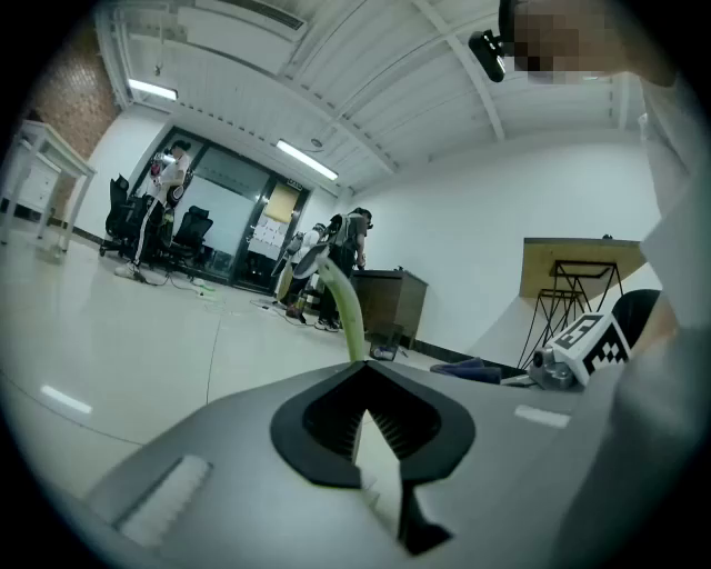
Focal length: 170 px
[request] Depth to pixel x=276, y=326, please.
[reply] ~1.28 m
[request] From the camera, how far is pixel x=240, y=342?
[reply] ~0.73 m
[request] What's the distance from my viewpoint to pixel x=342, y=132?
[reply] ~2.20 m
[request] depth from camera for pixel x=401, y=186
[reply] ~2.49 m
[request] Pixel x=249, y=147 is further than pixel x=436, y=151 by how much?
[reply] ~0.36 m
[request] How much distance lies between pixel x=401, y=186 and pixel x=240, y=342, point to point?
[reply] ~2.89 m
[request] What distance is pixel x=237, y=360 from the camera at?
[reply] ~0.56 m
